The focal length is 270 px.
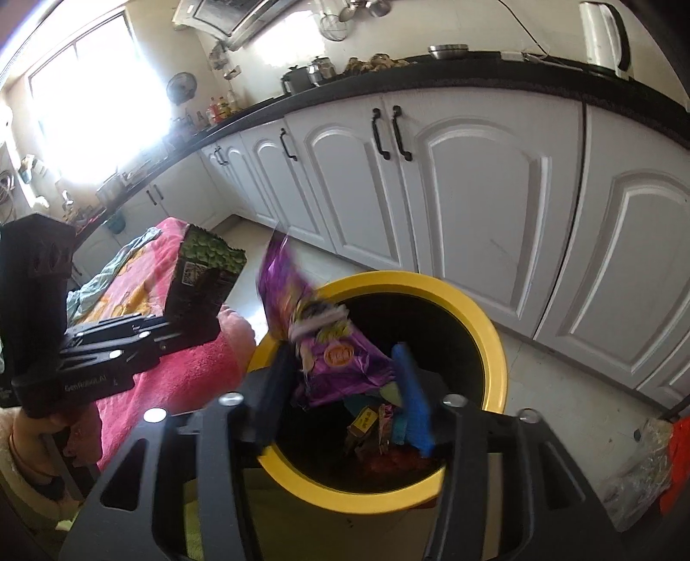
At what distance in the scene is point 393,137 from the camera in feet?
1.68

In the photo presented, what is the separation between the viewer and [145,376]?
24.3 cm

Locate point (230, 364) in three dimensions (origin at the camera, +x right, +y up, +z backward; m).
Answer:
(-0.121, -0.086, -0.257)

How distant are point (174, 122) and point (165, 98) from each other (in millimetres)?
286

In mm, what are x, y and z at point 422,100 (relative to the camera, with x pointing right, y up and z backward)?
(150, 345, -394)

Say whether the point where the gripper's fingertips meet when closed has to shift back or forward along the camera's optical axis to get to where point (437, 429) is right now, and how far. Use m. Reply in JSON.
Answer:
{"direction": "back", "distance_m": 0.063}

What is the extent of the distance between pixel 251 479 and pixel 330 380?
0.28 metres

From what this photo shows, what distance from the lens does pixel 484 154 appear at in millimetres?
388

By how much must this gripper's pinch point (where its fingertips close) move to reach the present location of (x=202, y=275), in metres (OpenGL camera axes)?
(-0.079, 0.041, -0.002)

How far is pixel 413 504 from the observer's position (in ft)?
0.47

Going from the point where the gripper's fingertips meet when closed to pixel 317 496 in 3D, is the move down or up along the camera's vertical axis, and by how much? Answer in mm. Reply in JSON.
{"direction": "down", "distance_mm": 139}

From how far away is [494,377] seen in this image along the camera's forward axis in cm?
19.9

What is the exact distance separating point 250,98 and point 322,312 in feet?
7.35

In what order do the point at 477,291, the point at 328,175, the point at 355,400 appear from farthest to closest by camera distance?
the point at 328,175 → the point at 477,291 → the point at 355,400

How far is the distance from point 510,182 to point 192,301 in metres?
0.51

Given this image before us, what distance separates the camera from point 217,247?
5.27 inches

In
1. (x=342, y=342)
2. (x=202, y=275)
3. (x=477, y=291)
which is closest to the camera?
(x=342, y=342)

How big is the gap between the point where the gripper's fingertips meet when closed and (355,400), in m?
0.34

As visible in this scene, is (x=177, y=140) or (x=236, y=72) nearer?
(x=236, y=72)

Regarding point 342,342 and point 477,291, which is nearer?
point 342,342

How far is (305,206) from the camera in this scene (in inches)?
40.07

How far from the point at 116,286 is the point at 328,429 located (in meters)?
0.64

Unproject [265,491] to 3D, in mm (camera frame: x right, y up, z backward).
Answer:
(-97, -262, -247)

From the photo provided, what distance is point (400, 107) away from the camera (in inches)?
17.27

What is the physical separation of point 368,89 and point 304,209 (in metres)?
0.64

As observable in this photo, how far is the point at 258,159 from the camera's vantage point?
1017 mm

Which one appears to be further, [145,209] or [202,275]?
[145,209]
